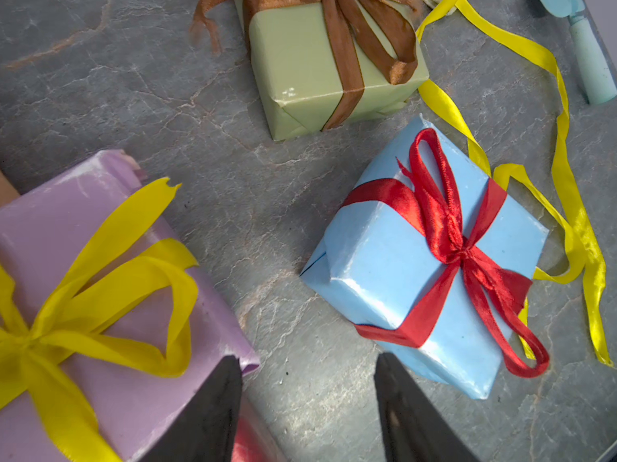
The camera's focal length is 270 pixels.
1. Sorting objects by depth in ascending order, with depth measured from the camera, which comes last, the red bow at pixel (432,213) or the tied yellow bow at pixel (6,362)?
the red bow
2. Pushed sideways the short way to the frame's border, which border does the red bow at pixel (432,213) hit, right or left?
right
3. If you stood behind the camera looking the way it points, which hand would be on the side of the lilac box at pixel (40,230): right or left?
left
